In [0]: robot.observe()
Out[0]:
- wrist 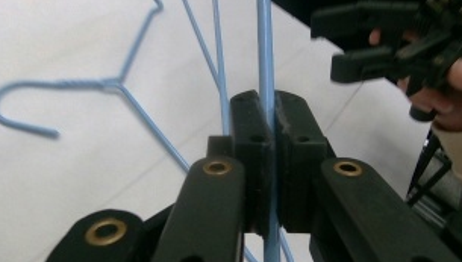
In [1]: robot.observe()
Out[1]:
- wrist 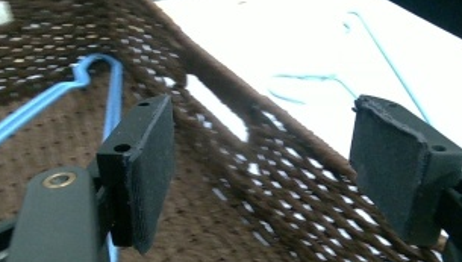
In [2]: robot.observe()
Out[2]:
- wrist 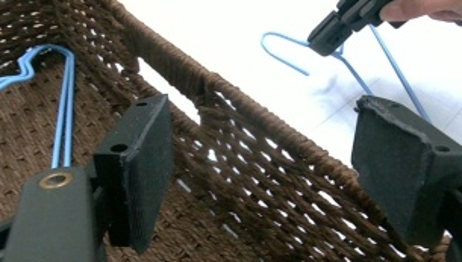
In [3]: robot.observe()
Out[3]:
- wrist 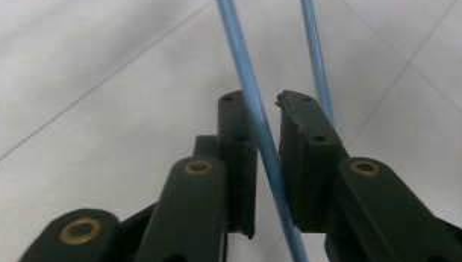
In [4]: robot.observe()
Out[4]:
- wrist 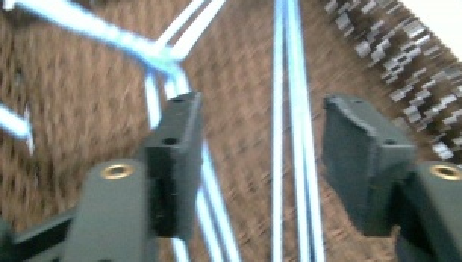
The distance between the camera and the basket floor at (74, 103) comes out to 23.5 cm.
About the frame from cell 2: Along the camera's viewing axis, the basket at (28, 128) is 29.3 cm out.
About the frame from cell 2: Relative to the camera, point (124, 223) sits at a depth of 8.1 cm.
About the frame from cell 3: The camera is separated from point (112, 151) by 12.3 cm.
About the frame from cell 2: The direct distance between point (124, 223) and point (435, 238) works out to 8.1 cm.
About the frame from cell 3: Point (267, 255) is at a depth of 12.3 cm.
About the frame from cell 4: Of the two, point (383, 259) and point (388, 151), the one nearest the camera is point (388, 151).
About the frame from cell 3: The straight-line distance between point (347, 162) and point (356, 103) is 8.6 cm.
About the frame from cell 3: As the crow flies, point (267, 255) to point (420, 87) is 12.3 cm.
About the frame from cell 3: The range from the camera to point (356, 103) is 15.8 cm.
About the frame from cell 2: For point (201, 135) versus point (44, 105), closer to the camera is point (201, 135).
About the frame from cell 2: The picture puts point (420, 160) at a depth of 8.0 cm.
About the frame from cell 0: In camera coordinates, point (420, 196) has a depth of 104.1 cm.
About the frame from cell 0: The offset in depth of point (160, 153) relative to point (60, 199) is 5.0 cm.
